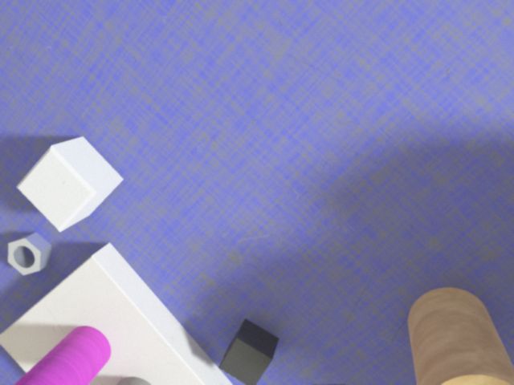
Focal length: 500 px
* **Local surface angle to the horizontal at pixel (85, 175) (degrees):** 89
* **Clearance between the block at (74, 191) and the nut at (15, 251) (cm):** 3
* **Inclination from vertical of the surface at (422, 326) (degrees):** 0
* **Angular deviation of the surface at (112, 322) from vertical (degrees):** 90
